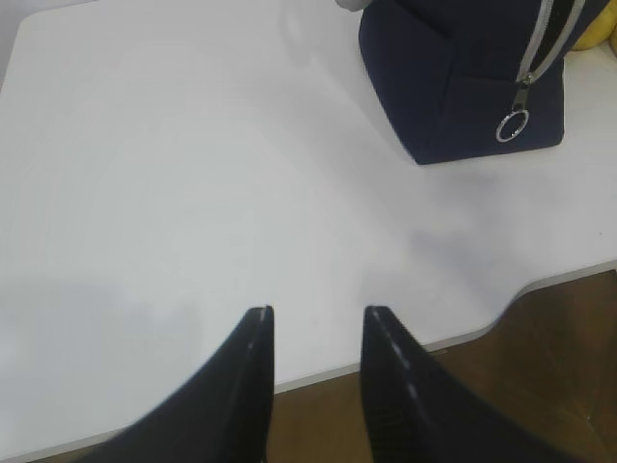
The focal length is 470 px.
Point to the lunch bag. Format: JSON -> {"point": [453, 87]}
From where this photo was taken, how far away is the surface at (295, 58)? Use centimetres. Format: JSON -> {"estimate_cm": 57.2}
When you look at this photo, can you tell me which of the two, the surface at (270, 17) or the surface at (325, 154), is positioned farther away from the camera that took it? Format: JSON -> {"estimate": "surface at (270, 17)"}
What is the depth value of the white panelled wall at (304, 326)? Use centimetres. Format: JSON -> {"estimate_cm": null}
